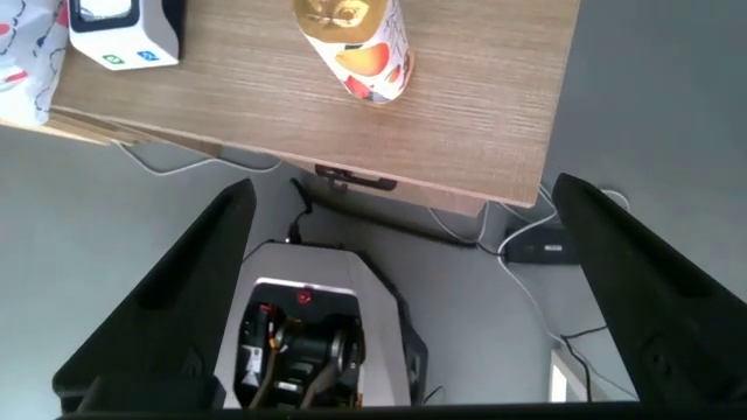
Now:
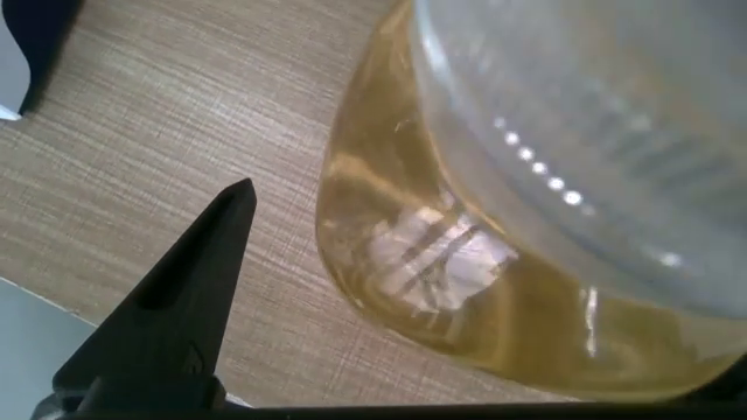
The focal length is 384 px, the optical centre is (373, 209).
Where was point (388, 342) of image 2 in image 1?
[363, 114]
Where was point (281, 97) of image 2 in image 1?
[291, 16]
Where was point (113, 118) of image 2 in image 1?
[217, 51]
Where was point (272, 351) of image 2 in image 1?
[313, 131]
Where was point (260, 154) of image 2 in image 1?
[288, 47]
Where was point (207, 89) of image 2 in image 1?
[255, 24]
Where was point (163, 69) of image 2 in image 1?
[232, 20]
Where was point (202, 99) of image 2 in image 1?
[254, 29]
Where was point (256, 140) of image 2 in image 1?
[284, 41]
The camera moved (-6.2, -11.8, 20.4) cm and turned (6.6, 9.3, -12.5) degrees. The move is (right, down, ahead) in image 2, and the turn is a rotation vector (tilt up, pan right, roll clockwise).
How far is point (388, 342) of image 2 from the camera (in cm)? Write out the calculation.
Match in image 1: (363, 114)
Lens distortion: small
Corrected for the turn = (363, 114) rotated by (-6.6, -9.3, 12.5) degrees = (317, 152)
Shift in y = 152 - 342 = -190 px
Pixels from centre = 152 - 209 = -57 px
Depth = (focal length * move down - pixels from centre * move ahead) / shift = (384 * (-11.8) - (-57) * 20.4) / (-190) = (-4531.2 - (-1162.8)) / (-190) = -3368.4 / (-190) = 17.7 cm
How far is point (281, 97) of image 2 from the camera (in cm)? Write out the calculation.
Match in image 1: (291, 16)
Lens distortion: small
Corrected for the turn = (291, 16) rotated by (-6.6, -9.3, 12.5) degrees = (269, 43)
Shift in y = 43 - 97 = -54 px
Pixels from centre = 43 - 209 = -166 px
Depth = (focal length * move down - pixels from centre * move ahead) / shift = (384 * (-11.8) - (-166) * 20.4) / (-54) = (-4531.2 - (-3386.4)) / (-54) = -1144.8 / (-54) = 21.2 cm
